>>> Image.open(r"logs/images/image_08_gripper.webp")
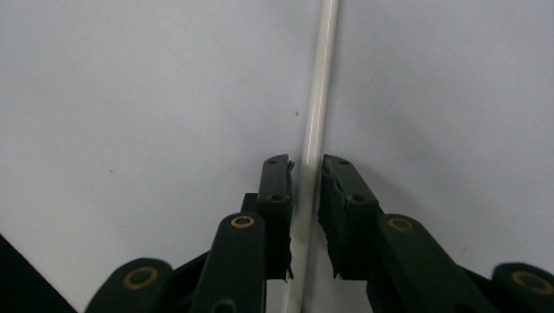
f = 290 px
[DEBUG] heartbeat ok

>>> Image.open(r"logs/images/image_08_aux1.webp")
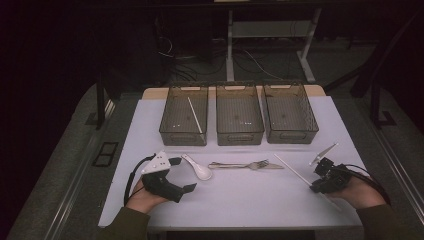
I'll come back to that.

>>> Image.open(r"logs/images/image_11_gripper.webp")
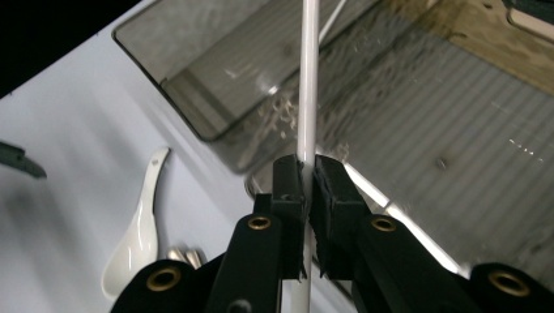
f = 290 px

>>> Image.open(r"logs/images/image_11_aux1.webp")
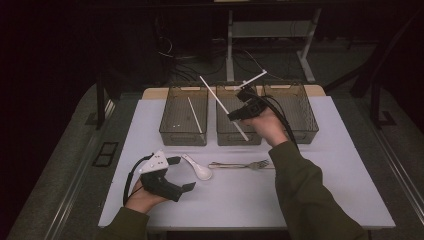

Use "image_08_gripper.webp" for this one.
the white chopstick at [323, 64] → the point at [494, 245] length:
95 mm
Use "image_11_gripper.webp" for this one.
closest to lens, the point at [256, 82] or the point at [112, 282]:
The point at [112, 282]
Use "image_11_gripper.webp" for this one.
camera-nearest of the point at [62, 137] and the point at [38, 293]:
The point at [38, 293]
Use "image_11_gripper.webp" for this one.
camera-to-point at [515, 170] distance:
219 mm
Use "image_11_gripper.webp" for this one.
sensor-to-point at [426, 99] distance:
256 mm
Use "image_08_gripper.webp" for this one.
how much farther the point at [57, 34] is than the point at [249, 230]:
49 mm
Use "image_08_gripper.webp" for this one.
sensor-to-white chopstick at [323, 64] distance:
108 mm
